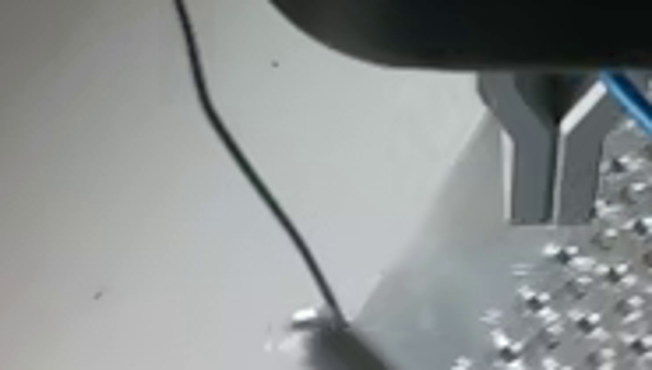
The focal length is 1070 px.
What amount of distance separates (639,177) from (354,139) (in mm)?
1089

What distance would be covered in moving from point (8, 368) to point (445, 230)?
122.2cm

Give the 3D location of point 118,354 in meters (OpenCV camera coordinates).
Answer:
(-0.262, 0.216, 1.420)

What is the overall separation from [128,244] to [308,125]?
29.6 centimetres

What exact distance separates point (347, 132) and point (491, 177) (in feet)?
3.514

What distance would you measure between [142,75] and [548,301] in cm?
142.8

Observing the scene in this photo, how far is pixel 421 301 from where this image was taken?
1.244ft

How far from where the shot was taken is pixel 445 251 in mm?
385

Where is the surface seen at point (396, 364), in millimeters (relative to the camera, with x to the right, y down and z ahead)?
(24, 62, 370)

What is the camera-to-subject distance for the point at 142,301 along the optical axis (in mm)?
1452

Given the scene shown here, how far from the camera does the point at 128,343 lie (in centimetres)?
142.1

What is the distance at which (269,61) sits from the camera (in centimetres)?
160.9

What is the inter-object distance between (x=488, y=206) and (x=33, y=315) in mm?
1246

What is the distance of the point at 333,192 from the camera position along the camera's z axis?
140.9cm

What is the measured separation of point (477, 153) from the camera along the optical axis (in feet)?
1.325

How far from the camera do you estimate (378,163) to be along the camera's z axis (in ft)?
4.617

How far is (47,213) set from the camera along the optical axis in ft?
5.391

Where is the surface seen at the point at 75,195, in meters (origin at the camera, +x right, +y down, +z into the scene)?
(-0.362, 0.015, 1.635)
